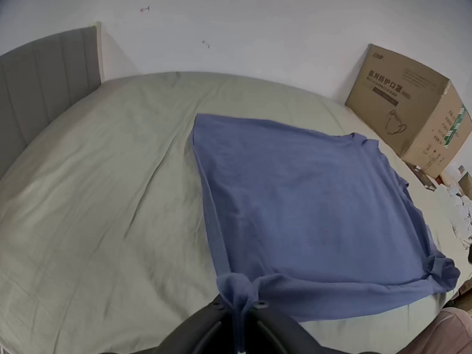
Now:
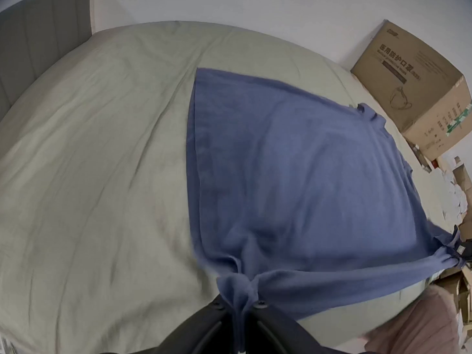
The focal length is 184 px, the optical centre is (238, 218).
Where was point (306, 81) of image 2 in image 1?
[298, 121]
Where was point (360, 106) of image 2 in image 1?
[351, 134]
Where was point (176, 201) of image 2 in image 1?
[165, 249]
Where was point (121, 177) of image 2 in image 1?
[119, 225]
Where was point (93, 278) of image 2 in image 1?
[90, 312]
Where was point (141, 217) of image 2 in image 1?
[134, 262]
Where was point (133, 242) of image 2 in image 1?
[126, 284]
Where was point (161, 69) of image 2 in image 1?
[159, 123]
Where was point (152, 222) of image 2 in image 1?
[143, 267]
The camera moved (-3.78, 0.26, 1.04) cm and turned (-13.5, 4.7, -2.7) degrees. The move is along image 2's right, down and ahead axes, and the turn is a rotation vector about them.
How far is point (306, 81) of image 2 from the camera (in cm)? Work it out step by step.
Match in image 1: (298, 121)
Lens distortion: too large to triangulate
Estimated depth ≈ 41.5 cm
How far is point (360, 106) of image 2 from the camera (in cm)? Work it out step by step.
Match in image 1: (351, 134)
Lens distortion: too large to triangulate
Estimated depth ≈ 41.2 cm
